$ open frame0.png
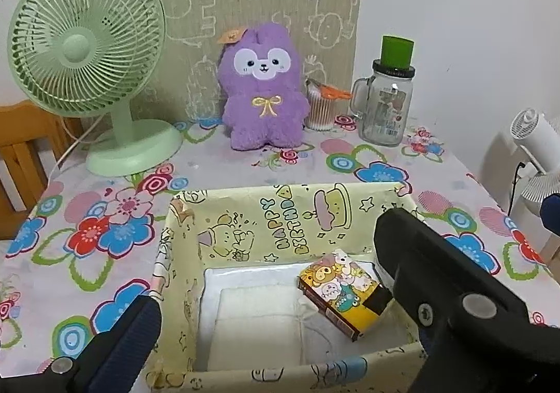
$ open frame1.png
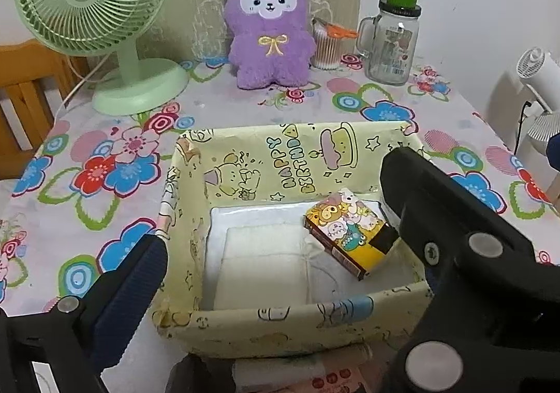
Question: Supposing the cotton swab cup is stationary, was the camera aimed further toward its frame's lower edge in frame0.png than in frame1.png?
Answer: no

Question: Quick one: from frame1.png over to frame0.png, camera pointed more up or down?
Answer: up

